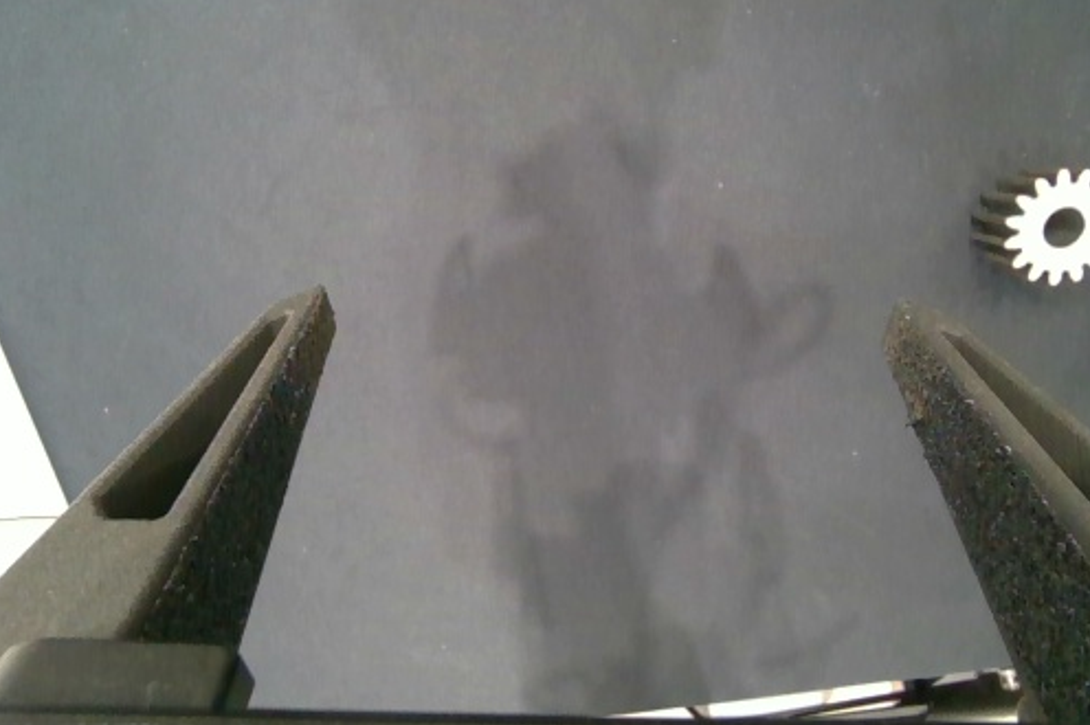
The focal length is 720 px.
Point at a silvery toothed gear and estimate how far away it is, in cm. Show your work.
Pixel: (1044, 220)
Endpoints: (1048, 172), (1048, 277)
Size in the image = 277 - 172 = 105 px
Real size ~ 3.9 cm
Depth = focal length * real size / size in the image = 720 * 3.9 / 105 = 26.7 cm
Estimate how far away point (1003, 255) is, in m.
0.272
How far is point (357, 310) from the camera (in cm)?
30.5
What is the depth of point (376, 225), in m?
0.295
